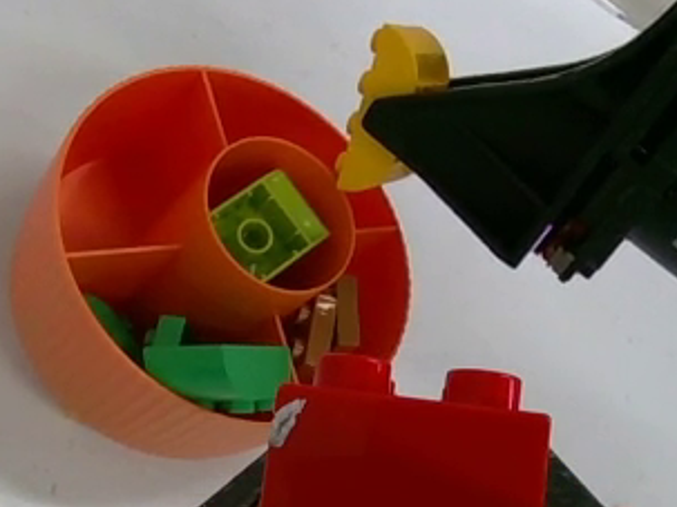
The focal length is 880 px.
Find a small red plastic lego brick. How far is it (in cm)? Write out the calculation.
Pixel: (387, 479)
Opposite edges: (270, 449), (545, 480)
Size in the image = √((545 - 270)² + (480 - 449)²) = 277 px
True size ≈ 3.3 cm
Depth = focal length × true size / size in the image = 880 × 3.3 / 277 = 10.5 cm
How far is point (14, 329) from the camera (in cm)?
36.4
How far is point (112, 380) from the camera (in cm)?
30.4
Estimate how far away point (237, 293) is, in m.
0.310
